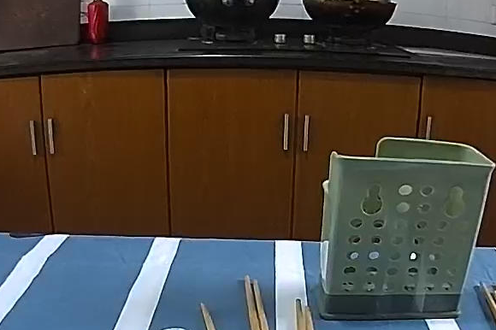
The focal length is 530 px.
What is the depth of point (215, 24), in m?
1.603
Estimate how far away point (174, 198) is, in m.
1.572
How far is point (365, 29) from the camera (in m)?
1.621
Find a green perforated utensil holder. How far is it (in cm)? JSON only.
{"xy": [404, 209], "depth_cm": 39.5}
